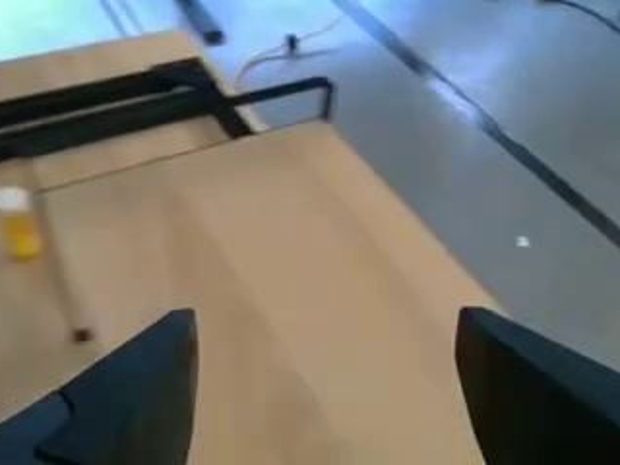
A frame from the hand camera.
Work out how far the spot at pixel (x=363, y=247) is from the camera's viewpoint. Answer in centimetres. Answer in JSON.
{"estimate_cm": 36.9}
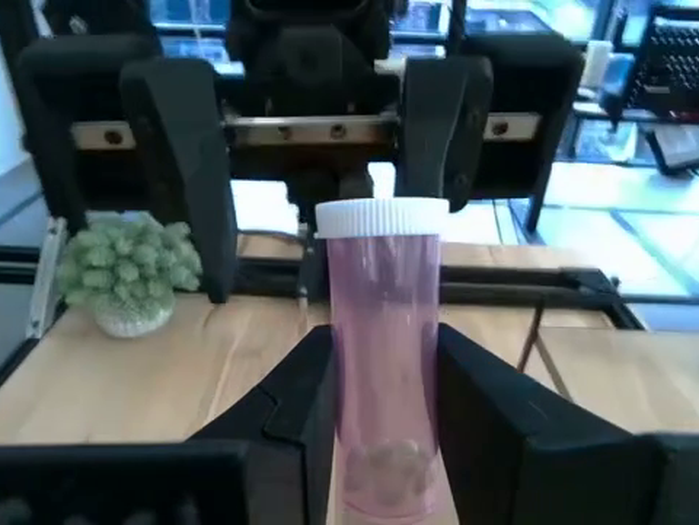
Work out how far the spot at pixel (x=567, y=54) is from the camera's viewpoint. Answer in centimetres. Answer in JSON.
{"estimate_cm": 16.8}
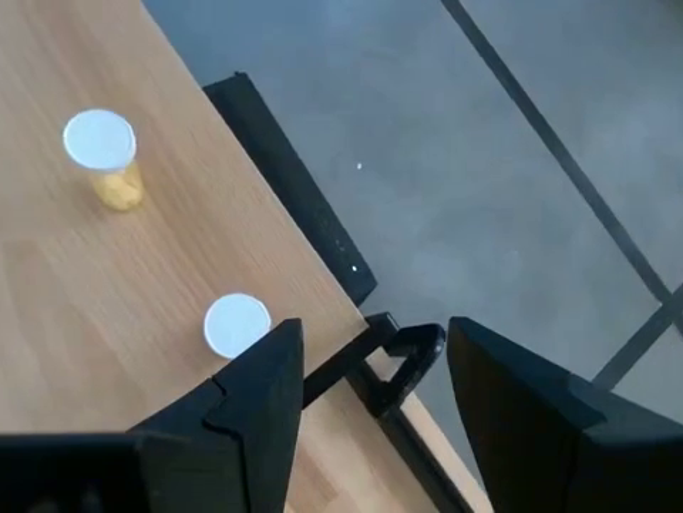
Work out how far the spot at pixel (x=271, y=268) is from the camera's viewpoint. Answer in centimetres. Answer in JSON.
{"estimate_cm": 25.8}
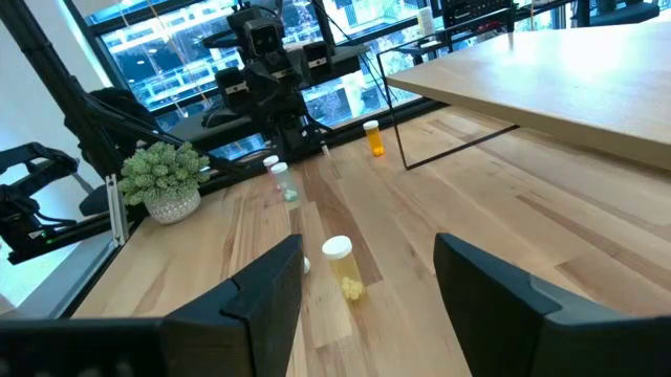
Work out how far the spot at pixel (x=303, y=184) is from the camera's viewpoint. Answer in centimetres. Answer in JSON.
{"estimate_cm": 61.6}
